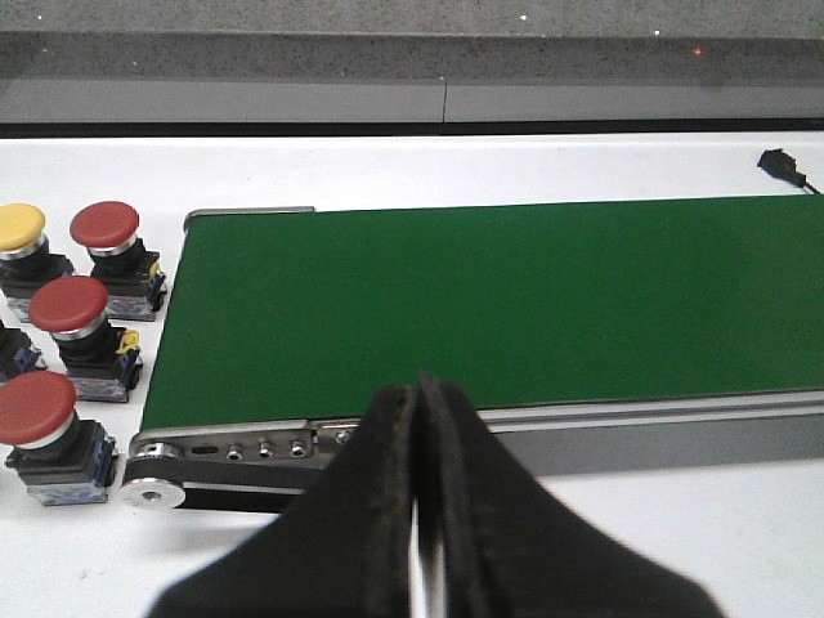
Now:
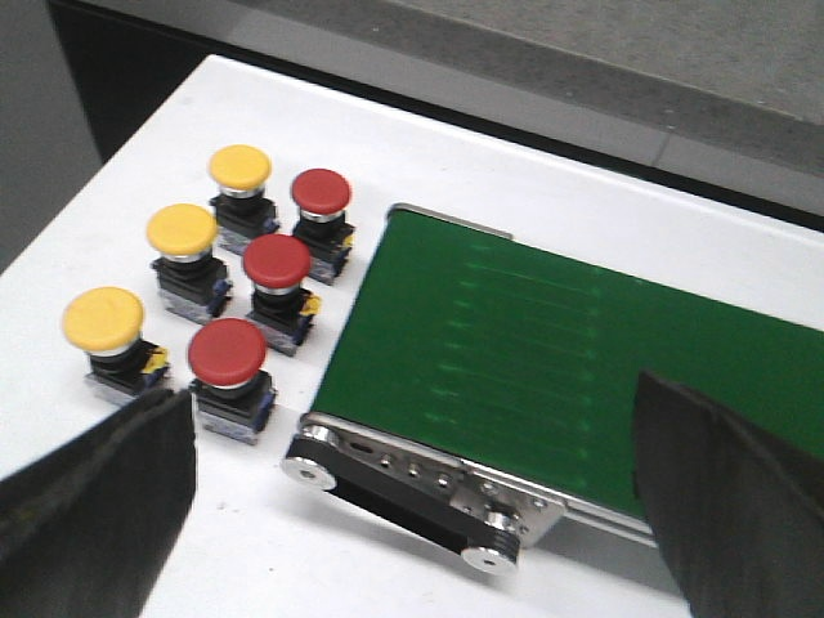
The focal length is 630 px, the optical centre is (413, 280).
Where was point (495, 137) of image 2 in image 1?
[291, 136]
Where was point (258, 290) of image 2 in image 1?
[58, 340]
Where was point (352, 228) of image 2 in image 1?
[155, 254]
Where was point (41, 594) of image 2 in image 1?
on the gripper
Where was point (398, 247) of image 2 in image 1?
[200, 252]
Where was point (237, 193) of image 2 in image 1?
[15, 254]
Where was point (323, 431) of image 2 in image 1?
[158, 447]
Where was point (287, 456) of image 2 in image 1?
[123, 483]
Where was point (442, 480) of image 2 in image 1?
[295, 448]
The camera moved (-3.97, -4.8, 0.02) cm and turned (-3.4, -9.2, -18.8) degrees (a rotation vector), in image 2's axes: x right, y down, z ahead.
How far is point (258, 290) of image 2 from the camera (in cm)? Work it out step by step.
Match in image 1: (58, 340)
Lens distortion: small
Without the rotation = (58, 340) rotated by (3.4, 9.2, 18.8) degrees = (185, 207)
Shift in y = 207 − 290 = -83 px
Pixels from centre = 207 − 280 = -73 px
Depth = (focal length × move down − pixels from centre × move ahead) ÷ shift = (630 × (-4.8) − (-73) × 0.02) ÷ (-83) = (-3024 − (-1.46)) ÷ (-83) = -3022.54 ÷ (-83) = 36.4 cm
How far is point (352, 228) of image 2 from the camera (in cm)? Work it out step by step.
Match in image 1: (155, 254)
Lens distortion: small
Without the rotation = (155, 254) rotated by (3.4, 9.2, 18.8) degrees = (290, 157)
Shift in y = 157 − 228 = -71 px
Pixels from centre = 157 − 280 = -123 px
Depth = (focal length × move down − pixels from centre × move ahead) ÷ shift = (630 × (-4.8) − (-123) × 0.02) ÷ (-71) = (-3024 − (-2.46)) ÷ (-71) = -3021.54 ÷ (-71) = 42.6 cm
